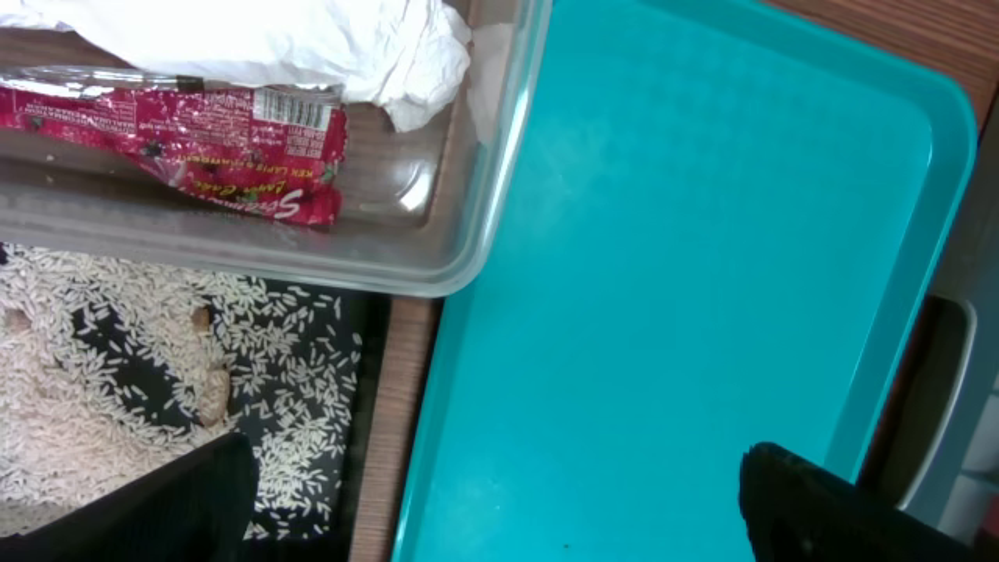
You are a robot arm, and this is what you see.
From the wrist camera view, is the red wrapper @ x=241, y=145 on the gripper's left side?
yes
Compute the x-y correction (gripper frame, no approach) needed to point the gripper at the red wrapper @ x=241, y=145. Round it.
left by 0.12 metres and up by 0.03 metres
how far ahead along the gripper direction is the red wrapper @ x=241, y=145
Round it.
approximately 0.16 metres
